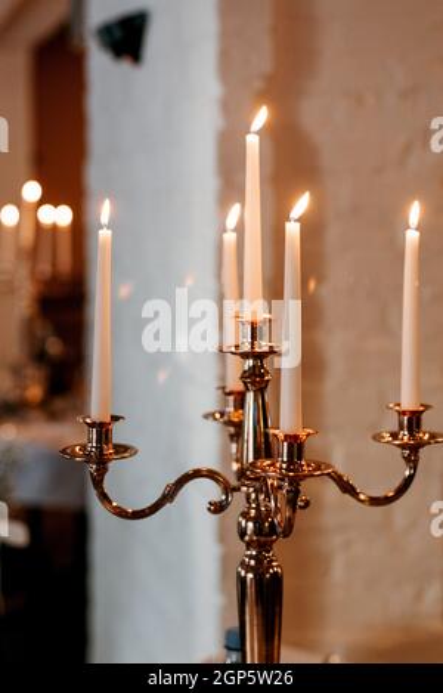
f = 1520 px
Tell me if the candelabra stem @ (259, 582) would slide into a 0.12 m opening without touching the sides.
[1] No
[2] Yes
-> 2
